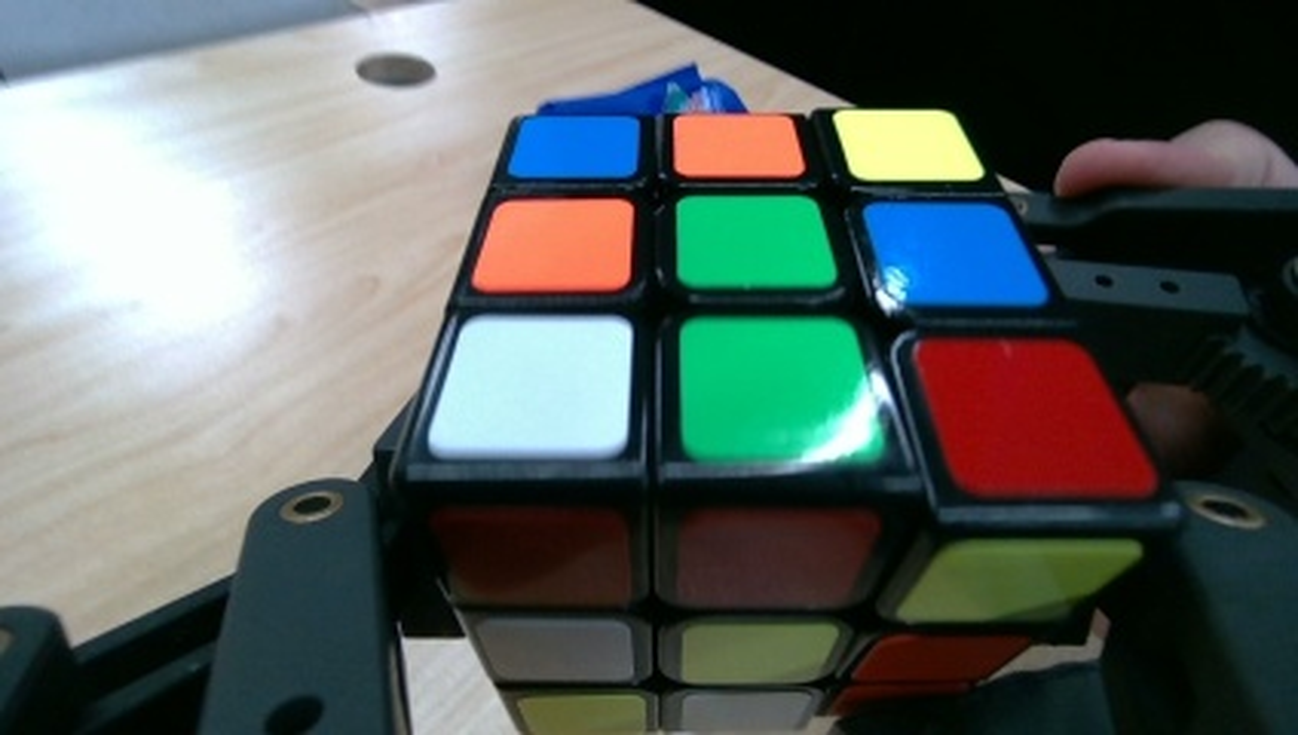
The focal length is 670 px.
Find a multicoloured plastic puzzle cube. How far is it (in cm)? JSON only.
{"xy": [782, 482], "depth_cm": 6.0}
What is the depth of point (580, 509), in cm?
6.2
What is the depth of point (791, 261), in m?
0.079
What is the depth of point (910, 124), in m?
0.101
